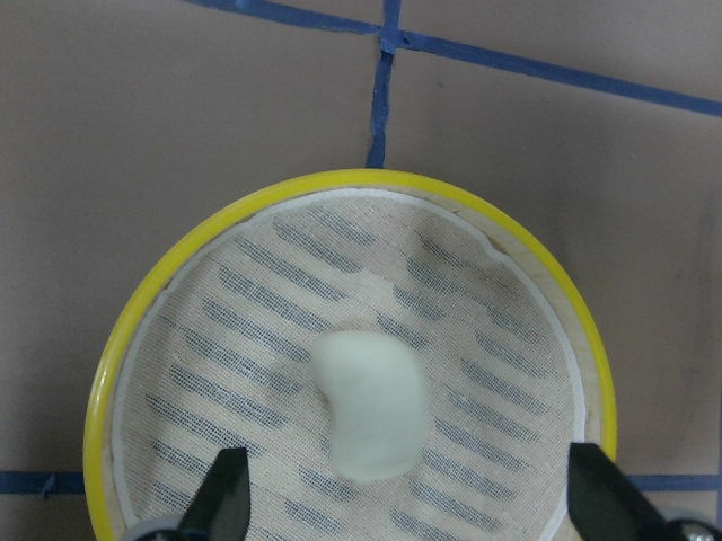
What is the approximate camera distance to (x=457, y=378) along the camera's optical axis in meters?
0.263

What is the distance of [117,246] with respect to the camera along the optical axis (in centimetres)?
24.7

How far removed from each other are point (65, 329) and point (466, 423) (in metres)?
0.196

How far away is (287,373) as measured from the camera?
9.57 inches

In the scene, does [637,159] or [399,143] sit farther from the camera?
[637,159]

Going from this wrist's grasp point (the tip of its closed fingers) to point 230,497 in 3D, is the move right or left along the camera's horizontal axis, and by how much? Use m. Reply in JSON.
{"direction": "left", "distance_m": 0.045}

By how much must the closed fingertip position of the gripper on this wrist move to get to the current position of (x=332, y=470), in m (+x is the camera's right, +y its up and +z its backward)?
(-0.027, -0.036, -0.086)

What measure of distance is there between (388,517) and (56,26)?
0.281 meters

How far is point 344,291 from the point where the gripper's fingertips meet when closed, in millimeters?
104

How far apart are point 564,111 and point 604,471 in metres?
0.238

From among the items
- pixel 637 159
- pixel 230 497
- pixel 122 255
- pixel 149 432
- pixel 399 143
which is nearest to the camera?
pixel 230 497

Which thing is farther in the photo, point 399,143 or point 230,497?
point 399,143

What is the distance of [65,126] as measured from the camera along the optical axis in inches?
9.56

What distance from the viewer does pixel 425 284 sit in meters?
0.259

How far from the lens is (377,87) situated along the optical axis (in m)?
0.280

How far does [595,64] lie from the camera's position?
314 millimetres

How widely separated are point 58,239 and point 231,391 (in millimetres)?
107

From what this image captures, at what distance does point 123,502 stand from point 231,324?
0.276 feet

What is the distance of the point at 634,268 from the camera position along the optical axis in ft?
1.037

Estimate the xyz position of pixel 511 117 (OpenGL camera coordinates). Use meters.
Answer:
(0.084, 0.089, -0.299)

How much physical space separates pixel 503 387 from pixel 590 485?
0.444 ft

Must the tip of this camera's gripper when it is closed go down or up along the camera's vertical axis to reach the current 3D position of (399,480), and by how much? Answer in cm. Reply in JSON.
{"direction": "down", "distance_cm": 4.4}

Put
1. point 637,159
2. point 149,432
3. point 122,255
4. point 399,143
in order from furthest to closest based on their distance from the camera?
point 637,159, point 399,143, point 122,255, point 149,432

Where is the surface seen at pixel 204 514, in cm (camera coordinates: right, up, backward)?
(-3.4, -5.2, -11.3)

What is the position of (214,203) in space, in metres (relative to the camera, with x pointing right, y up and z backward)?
(-0.073, 0.034, -0.257)

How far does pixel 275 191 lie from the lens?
0.225 meters
